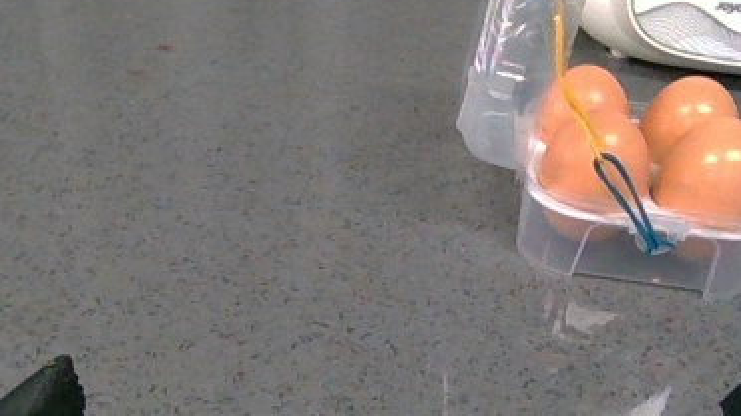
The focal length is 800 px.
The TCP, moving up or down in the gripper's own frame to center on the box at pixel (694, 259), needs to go 98 millimeters down.
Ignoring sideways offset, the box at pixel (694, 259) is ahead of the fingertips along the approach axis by 182 millimeters.
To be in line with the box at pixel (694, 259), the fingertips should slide 132 millimeters to the right.
